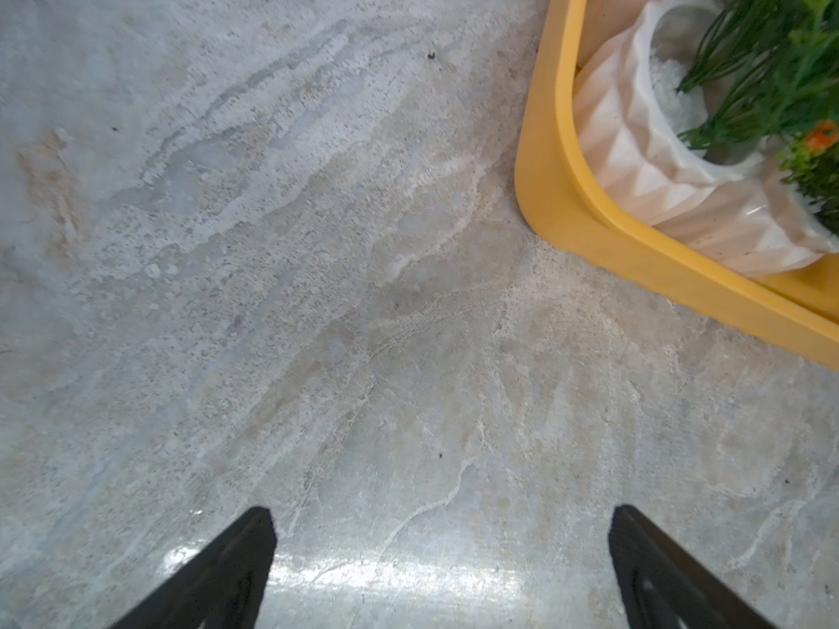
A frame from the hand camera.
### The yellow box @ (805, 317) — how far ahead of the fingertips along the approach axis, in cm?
About 9.5 centimeters, forward only.

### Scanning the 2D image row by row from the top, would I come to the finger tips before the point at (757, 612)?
Yes.

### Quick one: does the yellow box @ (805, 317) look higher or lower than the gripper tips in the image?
In the image, the yellow box @ (805, 317) appears higher than the gripper tips.

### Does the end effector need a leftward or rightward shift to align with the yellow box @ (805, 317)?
Right, I think.

